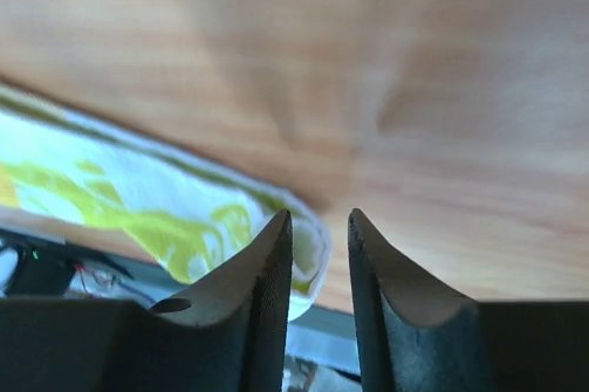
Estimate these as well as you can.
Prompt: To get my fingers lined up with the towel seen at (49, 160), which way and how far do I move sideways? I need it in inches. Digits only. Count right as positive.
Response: -5

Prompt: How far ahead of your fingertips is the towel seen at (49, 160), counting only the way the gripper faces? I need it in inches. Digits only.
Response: 2

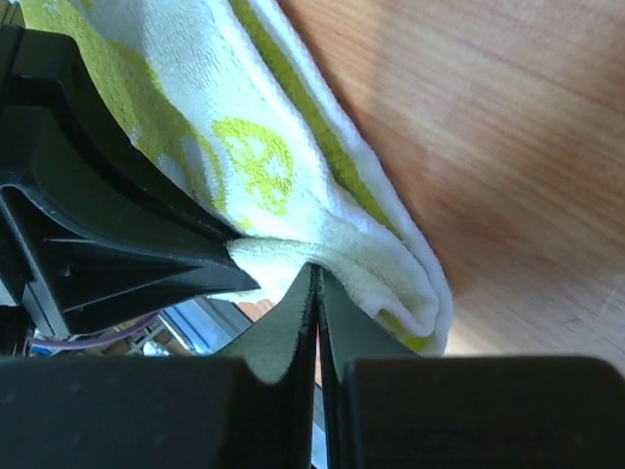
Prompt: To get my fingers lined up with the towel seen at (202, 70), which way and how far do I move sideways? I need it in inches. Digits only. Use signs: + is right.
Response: -1

